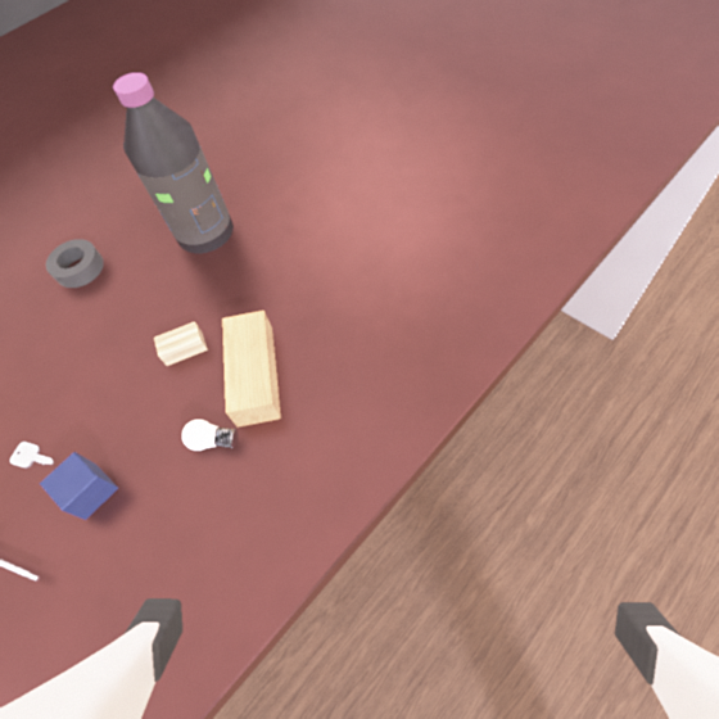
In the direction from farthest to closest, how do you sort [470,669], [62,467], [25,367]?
1. [470,669]
2. [25,367]
3. [62,467]

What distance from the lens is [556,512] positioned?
120.8 centimetres

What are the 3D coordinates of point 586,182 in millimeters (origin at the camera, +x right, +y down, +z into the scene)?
(261, -203, 585)

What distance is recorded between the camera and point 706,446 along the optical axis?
1.252 meters

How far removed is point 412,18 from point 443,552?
106.8 centimetres

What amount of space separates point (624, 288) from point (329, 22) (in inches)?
36.04

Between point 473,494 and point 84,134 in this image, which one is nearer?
point 84,134

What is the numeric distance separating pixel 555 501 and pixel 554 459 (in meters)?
0.106

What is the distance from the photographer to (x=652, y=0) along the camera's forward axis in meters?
0.756

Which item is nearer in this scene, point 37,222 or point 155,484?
point 155,484

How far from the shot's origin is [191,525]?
1.417 ft

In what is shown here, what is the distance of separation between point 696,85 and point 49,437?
861 mm

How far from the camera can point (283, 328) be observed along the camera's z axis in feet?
1.722

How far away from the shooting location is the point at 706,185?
95.6 cm

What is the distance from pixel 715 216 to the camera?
1.605 m

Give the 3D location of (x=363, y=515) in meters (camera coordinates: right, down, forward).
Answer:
(0.004, 0.130, 0.422)

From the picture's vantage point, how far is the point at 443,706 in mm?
1042
